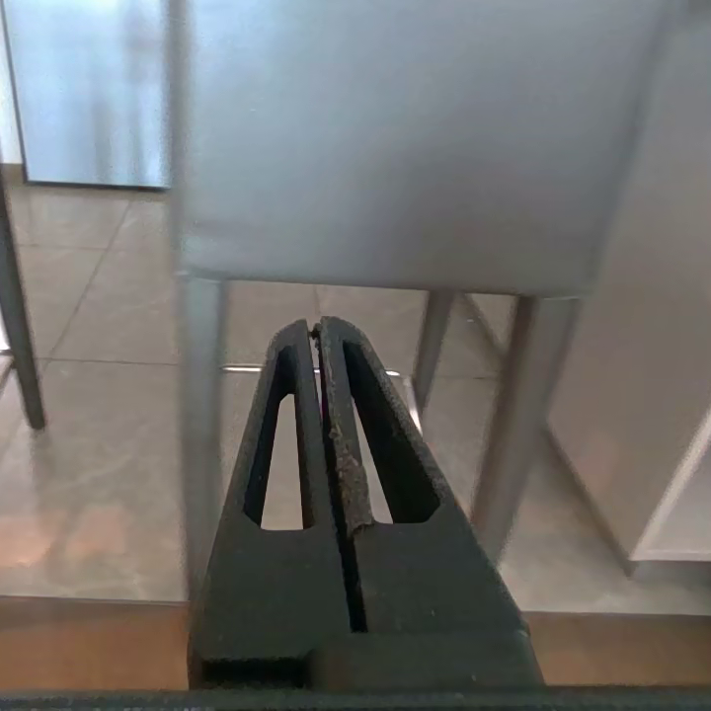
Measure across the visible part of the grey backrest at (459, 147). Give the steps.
Actual span ≈ 36.0 cm
Endpoints: (174, 147), (631, 147)
Span in the image = 631 - 174 = 457 px
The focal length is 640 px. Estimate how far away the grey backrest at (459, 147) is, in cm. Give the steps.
Distance from the camera = focal length × actual span / span in the image = 640 × 36.0 / 457 = 50.4 cm
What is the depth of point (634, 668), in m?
0.851
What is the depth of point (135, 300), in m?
1.634
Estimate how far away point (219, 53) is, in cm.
46.4
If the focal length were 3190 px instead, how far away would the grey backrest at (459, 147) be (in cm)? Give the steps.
Distance from the camera = focal length × actual span / span in the image = 3190 × 36.0 / 457 = 251.3 cm
